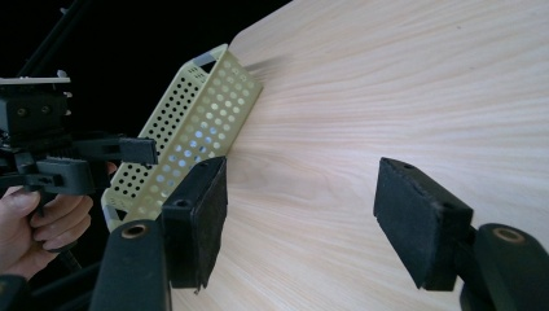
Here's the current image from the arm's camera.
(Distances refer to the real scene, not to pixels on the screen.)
range pixel (422, 106) to pixel (264, 248): 18.2cm
farther one between pixel (474, 205) and pixel (61, 213): pixel (61, 213)
more remote of pixel (206, 263) and pixel (422, 106): pixel (422, 106)
depth excess of pixel (264, 248) over pixel (514, 144): 10.5cm
estimated depth of pixel (466, 30): 22.0cm
est. distance pixel (514, 144) to pixel (61, 213): 35.3cm
